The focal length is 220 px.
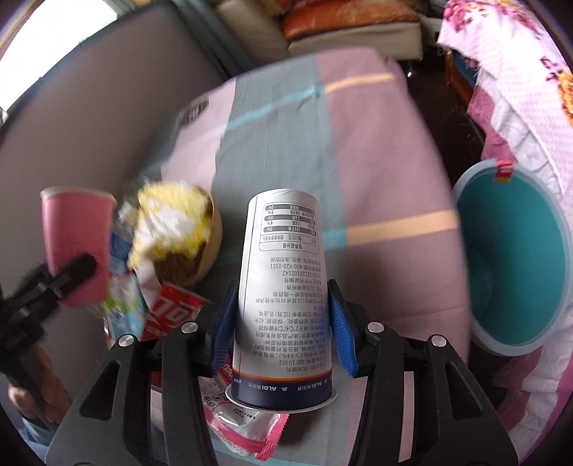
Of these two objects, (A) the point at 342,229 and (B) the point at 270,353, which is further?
(A) the point at 342,229

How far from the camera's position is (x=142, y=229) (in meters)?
0.22

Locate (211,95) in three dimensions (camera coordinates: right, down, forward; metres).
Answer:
(-0.153, -0.290, 0.387)

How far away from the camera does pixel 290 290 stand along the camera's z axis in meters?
0.09

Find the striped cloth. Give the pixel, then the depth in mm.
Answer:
(376, 125), 194 mm

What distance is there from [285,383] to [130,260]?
0.711 ft

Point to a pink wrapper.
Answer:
(247, 427)

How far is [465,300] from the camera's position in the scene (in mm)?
114

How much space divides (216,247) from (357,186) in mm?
136

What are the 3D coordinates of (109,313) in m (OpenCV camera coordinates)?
(-0.195, 0.092, 0.176)

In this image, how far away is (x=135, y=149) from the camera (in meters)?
0.53

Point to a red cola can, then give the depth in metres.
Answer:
(172, 314), 0.154 metres

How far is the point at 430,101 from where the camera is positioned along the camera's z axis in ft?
2.42

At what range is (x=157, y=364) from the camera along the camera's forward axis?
6.2 cm

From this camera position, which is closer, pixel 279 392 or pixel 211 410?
pixel 279 392

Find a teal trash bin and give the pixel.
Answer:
(519,258)

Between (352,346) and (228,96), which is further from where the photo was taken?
(228,96)

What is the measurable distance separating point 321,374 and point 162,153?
461 mm

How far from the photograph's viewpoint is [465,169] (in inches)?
23.22

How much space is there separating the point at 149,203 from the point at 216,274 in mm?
125

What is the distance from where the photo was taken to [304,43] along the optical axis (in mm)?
712
